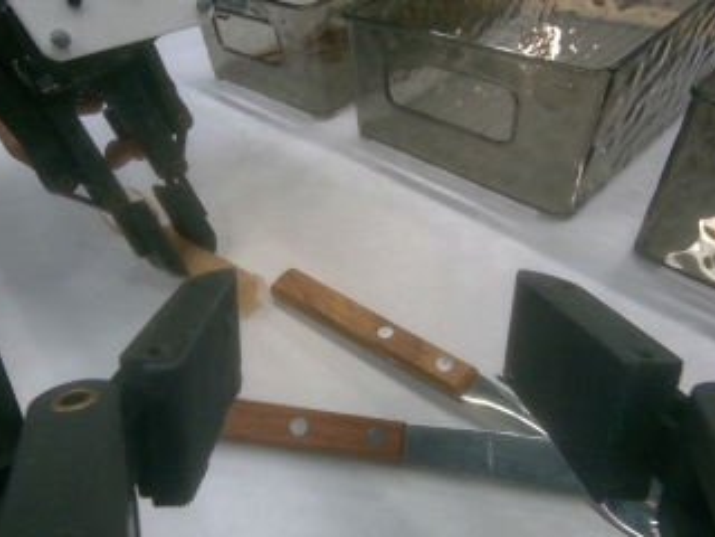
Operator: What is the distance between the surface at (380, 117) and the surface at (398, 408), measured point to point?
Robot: The distance is about 0.19 m.
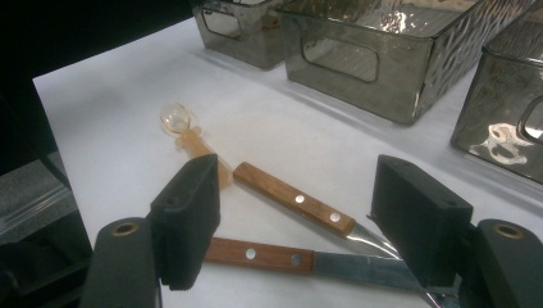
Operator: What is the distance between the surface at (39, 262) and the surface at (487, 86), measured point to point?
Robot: The distance is about 0.36 m.
